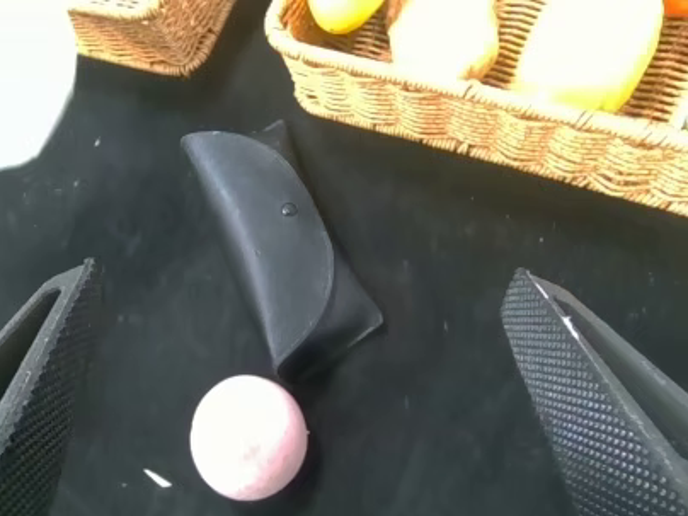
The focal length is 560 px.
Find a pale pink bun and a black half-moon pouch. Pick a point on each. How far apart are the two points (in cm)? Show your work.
Pale pink bun: at (249, 438), depth: about 29.8 cm
Black half-moon pouch: at (273, 254), depth: about 32.9 cm
Offset in the image plane: about 10.3 cm
Depth offset = 32.9 - 29.8 = 3.1 cm
Distance = sqrt(offset in the image plane^2 + depth offset^2) = sqrt(10.3^2 + 3.1^2) = 10.8 cm
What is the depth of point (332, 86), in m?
0.337
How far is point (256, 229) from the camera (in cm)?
33.6
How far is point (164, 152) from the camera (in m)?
0.420
